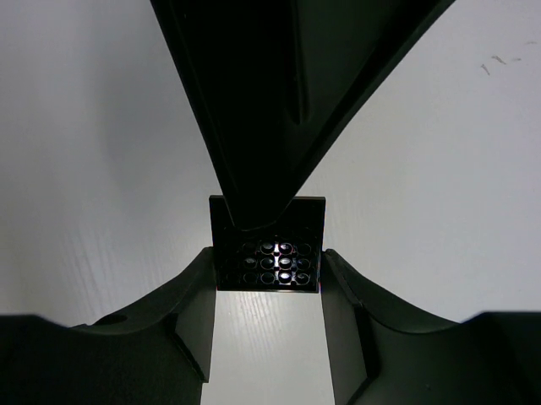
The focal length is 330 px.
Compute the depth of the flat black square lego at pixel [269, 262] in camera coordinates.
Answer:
It's roughly 146 mm from the lens.
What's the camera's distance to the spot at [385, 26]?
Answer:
Estimated at 70 mm.
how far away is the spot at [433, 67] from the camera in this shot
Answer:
It's 302 mm away.
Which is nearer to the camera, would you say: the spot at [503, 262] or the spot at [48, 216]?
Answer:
The spot at [48, 216].
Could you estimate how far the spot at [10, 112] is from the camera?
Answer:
Approximately 236 mm.
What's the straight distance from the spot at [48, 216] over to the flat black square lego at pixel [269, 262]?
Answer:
roughly 201 mm
